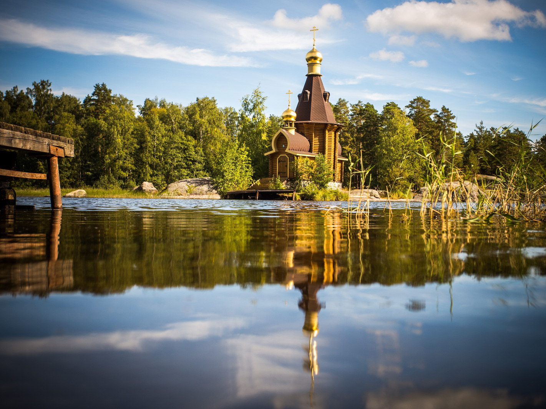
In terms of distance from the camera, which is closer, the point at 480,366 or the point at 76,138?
the point at 480,366

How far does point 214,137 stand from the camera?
54.6 m

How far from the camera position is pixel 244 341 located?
115cm

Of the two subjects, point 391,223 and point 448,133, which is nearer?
point 391,223

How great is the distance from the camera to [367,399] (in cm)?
85

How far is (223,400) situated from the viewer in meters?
0.85

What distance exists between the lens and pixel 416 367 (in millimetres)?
986

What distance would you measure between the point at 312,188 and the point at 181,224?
87.7 ft

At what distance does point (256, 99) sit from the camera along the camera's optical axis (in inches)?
1961

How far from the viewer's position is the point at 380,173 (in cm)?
5130

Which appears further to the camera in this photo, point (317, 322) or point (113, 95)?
point (113, 95)

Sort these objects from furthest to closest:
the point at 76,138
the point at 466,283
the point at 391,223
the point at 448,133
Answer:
the point at 448,133, the point at 76,138, the point at 391,223, the point at 466,283

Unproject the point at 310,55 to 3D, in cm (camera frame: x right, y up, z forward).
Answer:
(390, 1536, 3960)

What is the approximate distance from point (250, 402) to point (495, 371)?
0.62 meters

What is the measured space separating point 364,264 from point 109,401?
194cm

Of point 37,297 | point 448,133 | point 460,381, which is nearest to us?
point 460,381

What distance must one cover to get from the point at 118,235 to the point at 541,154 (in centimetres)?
749

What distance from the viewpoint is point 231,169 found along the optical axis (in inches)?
1457

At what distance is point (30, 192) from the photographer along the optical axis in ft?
124

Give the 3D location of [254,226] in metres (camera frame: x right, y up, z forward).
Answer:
(-0.27, -0.33, 5.77)

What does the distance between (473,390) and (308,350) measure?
424mm

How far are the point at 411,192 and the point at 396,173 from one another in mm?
2834

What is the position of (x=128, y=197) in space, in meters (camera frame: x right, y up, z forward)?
(-12.31, 0.64, 33.05)
